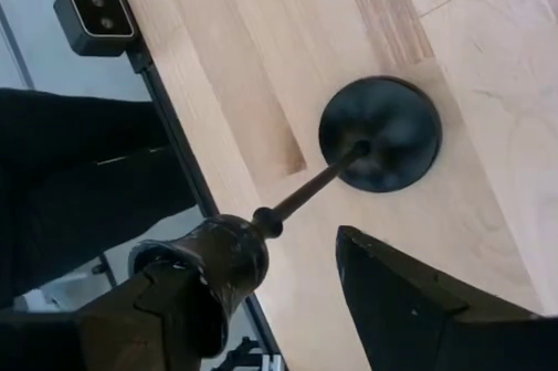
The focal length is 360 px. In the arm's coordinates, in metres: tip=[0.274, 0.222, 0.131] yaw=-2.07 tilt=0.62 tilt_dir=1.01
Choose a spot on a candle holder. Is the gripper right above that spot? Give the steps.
Candle holder: pixel (378, 135)
Spot straight below the gripper: (383, 156)
Error right in the picture ≈ -0.004 m
Error up in the picture ≈ 0.011 m
Picture right, in the arm's axes = (cos(yaw), sin(yaw)) = (cos(-2.07), sin(-2.07)) = (-0.479, -0.878)
Picture up, in the arm's axes = (-sin(yaw), cos(yaw)) = (0.878, -0.479)
Move = error right × picture right + error up × picture up = -0.004 × (-0.479, -0.878) + 0.011 × (0.878, -0.479) = (0.012, -0.002) m
Goal = tip + move = (0.274, 0.222) + (0.012, -0.002) = (0.286, 0.220) m
Length of the move = √(0.012² + (-0.002)²) = 0.012 m
Lined up (within 0.02 m)? 0.012 < 0.02, so yes
